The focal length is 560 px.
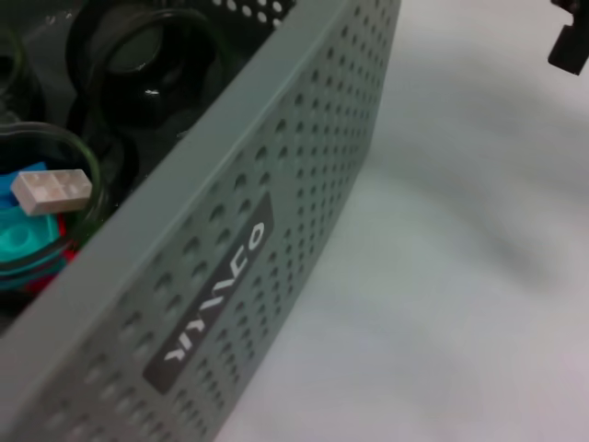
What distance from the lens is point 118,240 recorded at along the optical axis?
9.5 centimetres

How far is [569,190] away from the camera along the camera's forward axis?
11.45 inches

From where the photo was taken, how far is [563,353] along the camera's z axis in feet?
0.796

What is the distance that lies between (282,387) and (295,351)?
1.7cm

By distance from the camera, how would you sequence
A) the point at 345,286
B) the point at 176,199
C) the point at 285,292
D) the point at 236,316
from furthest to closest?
the point at 345,286 → the point at 285,292 → the point at 236,316 → the point at 176,199

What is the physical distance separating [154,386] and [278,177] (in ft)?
0.208

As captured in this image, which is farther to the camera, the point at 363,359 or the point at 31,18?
the point at 31,18

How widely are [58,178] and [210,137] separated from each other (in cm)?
16.8

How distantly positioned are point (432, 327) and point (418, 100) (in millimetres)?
142

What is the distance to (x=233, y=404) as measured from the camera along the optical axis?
214 millimetres

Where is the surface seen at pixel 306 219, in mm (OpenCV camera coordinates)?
(7, -2, 205)

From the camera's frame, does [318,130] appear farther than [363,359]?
No

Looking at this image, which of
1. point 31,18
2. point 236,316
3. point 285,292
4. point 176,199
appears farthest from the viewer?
point 31,18

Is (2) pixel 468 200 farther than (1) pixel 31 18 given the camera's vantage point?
No

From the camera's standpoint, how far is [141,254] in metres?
0.094

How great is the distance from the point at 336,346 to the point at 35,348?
6.78 inches

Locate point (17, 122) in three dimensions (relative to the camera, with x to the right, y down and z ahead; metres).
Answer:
(-0.136, -0.051, 0.284)

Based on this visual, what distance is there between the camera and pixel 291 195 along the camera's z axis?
175mm

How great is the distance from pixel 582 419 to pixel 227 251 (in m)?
0.173

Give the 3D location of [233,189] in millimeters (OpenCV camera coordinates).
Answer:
(-13, -8, 130)

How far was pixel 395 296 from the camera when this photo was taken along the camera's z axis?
257 millimetres

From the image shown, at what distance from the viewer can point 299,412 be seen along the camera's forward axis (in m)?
0.228

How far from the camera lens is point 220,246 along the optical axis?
13.8cm
